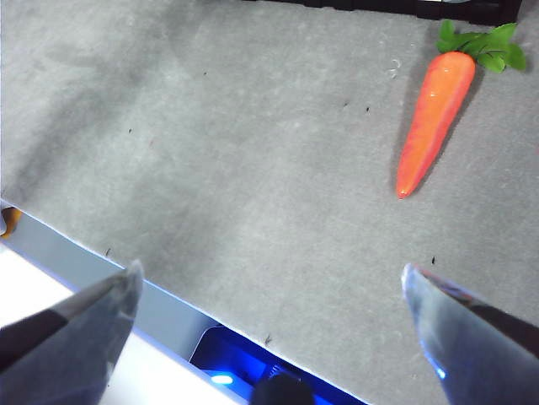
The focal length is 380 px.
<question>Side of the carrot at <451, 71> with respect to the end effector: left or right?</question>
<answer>right</answer>
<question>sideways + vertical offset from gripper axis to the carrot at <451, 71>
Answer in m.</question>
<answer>right: 0.155 m, then up: 0.058 m</answer>
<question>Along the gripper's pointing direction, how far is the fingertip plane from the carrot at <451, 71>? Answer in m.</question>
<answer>roughly 0.238 m</answer>
